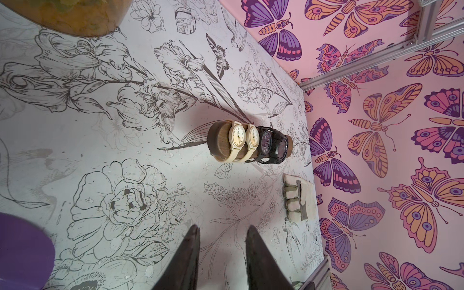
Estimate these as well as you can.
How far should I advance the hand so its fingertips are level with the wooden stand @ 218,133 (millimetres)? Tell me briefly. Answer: About 135mm along the axis.
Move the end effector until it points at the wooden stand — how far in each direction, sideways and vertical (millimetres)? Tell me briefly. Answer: Shift 8mm left and 0mm up.
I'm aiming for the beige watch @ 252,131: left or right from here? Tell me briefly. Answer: For the beige watch @ 252,131, it's right.
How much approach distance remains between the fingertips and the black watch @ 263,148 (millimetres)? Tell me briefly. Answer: 188mm more.
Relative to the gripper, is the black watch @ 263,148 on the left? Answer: No
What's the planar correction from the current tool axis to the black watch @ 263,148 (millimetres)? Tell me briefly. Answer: Go 69mm right and 50mm down.
